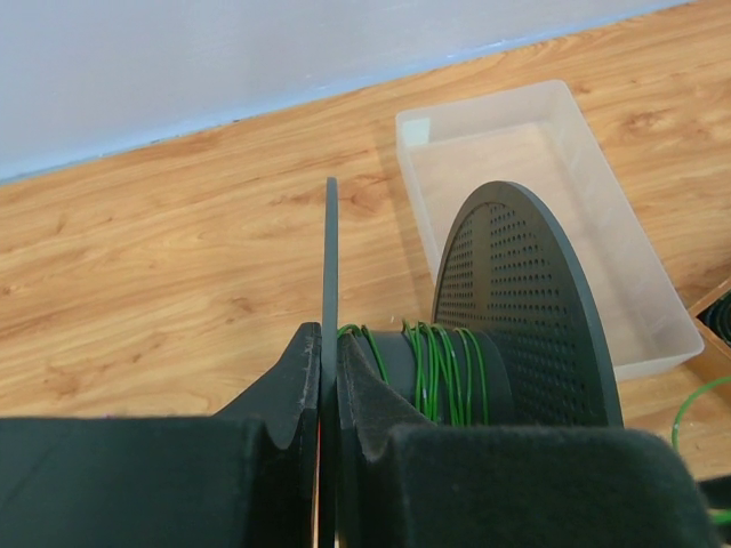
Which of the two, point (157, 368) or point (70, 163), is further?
point (70, 163)

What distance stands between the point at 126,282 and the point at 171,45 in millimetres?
251

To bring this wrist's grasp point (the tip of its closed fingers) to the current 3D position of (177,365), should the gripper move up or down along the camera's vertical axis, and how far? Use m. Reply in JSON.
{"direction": "down", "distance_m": 0.067}

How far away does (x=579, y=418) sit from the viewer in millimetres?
122

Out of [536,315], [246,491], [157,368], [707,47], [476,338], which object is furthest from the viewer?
[707,47]

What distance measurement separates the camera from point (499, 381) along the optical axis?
0.164 m

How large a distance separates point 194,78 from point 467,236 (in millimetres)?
447

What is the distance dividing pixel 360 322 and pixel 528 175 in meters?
0.234

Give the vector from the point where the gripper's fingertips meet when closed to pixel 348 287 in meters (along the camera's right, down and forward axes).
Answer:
(-0.006, -0.007, 0.330)

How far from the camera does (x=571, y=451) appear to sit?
1.34 inches

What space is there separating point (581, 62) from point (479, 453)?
0.659 meters

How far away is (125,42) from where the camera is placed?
481 millimetres

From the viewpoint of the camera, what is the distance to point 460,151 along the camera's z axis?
53.9cm

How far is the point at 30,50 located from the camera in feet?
1.514

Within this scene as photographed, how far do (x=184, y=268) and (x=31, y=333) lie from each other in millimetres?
168

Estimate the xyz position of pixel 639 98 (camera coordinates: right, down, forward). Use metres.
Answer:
(0.299, -0.192, 0.558)

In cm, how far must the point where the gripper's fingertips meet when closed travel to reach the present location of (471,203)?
9.6

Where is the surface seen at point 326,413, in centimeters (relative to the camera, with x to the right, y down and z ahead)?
(-0.8, 2.9, 10.3)

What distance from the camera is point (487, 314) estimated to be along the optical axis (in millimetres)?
185

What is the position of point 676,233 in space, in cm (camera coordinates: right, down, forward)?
(29.3, -3.8, 48.2)

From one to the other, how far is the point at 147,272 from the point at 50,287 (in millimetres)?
109

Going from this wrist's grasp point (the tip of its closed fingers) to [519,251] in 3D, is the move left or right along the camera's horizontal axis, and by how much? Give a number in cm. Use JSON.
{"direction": "right", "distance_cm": 6.0}

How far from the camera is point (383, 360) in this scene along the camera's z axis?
172 millimetres

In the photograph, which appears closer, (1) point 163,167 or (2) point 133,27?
(2) point 133,27

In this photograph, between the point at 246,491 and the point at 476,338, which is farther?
the point at 476,338

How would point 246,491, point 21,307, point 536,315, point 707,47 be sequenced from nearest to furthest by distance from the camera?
point 246,491, point 536,315, point 21,307, point 707,47

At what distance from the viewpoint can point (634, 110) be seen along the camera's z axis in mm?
551
